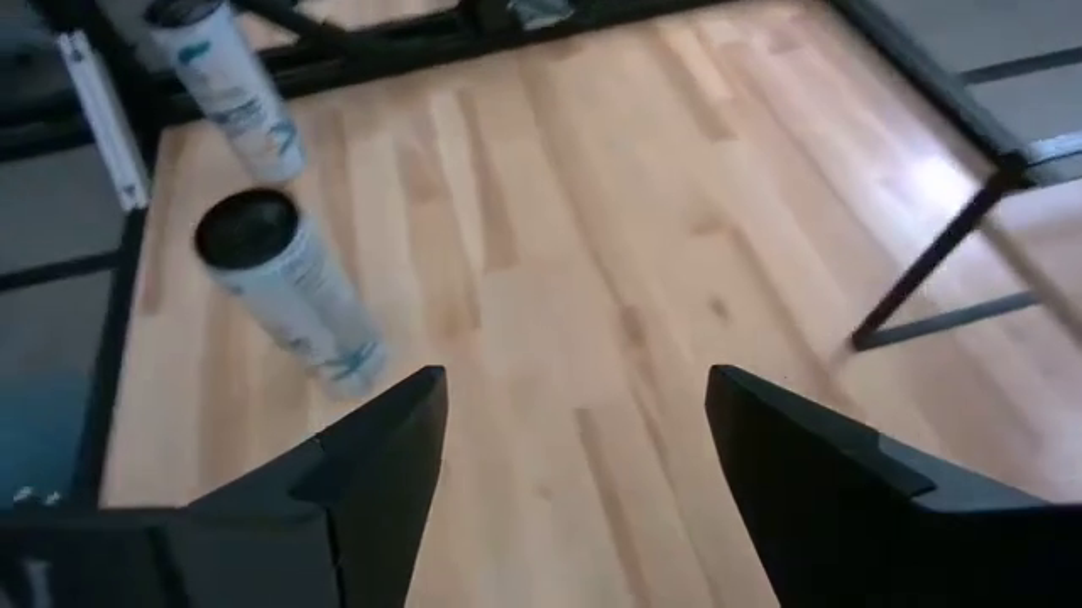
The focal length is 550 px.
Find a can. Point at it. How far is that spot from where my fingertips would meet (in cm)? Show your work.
Where the fingertips would meet: at (591, 392), depth ≈ 10.9 cm
Can: at (261, 250), depth ≈ 26.6 cm
Ahead = object depth - fingertip depth = 26.6 - 10.9 = 15.7 cm
Right of the fingertips ≈ -14.5 cm
Down from the fingertips ≈ -4.2 cm
Distance = sqrt(ahead^2 + right^2 + down^2) = sqrt(15.7^2 + (-14.5)^2 + (-4.2)^2) = 21.8 cm
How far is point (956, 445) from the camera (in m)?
0.34
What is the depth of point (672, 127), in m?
0.51
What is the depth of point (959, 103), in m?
0.49
